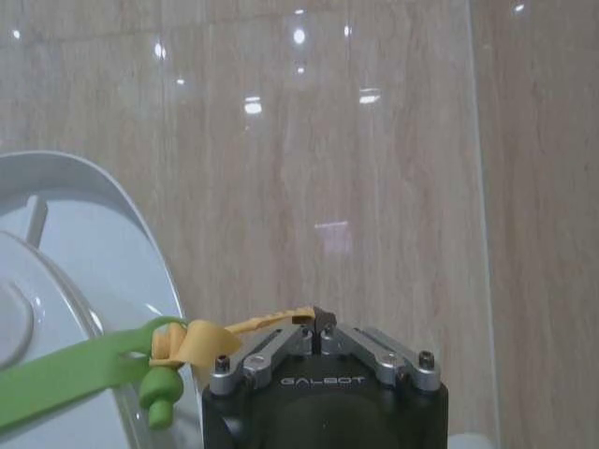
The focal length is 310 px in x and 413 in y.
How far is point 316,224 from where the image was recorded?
48.2 centimetres

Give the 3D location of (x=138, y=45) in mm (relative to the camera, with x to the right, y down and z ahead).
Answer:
(-274, -232, 504)

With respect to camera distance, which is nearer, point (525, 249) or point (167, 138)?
point (525, 249)

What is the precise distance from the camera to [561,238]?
325 millimetres

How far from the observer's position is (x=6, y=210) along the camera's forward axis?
0.260 metres

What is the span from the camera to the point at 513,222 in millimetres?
399

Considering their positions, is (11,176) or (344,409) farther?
(11,176)

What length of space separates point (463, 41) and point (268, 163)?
1.122 ft

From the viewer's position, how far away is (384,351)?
0.142 m

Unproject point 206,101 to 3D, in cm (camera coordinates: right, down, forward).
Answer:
(-15.7, -15.7, 49.3)

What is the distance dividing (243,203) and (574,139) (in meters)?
0.411

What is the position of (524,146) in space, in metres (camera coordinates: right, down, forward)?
(0.272, -0.078, 0.372)

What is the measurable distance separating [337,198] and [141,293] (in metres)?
0.303

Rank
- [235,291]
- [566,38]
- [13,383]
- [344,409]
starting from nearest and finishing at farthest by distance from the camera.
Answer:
[344,409], [13,383], [566,38], [235,291]

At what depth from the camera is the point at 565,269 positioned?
32.1 centimetres

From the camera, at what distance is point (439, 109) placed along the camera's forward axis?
478 millimetres

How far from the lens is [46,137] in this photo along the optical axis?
0.506 metres

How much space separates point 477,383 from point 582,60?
339 millimetres

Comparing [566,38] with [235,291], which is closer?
[566,38]

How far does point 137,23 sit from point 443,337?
0.626 m

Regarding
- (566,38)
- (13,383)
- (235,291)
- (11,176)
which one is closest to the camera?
(13,383)

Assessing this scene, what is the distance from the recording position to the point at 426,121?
1.569 feet

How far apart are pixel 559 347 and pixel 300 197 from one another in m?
0.350
